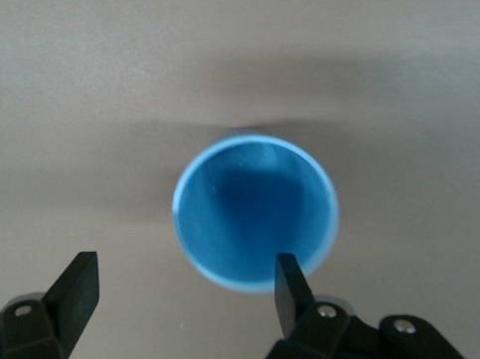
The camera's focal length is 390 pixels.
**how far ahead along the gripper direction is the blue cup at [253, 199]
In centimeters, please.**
11.2 cm

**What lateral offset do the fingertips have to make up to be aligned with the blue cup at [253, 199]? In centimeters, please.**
right 4.2 cm

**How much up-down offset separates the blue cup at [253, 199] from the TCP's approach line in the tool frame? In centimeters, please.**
up 0.8 cm

